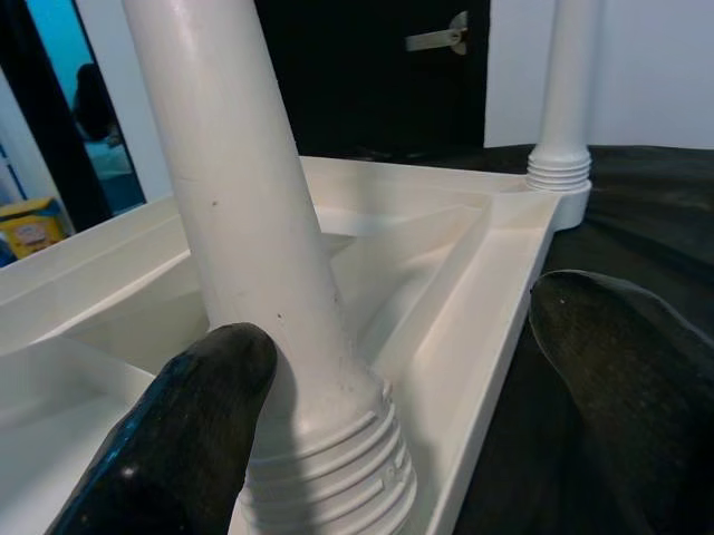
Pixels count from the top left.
Of point column 157, row 112 and point column 590, row 338, the camera is farther from point column 157, row 112.
Of point column 299, row 417 and point column 413, row 363, the camera is farther from point column 413, row 363.
Relative to the camera, point column 219, row 49 sits at a depth of 3.8 in.
Along the camera's viewing axis, point column 370, row 511 is 3.7 in out.
Point column 192, row 244 lies at roughly 4.4 in from the camera.
A straight line from point column 299, row 417 to point column 413, row 363 would be 3.8 in long.
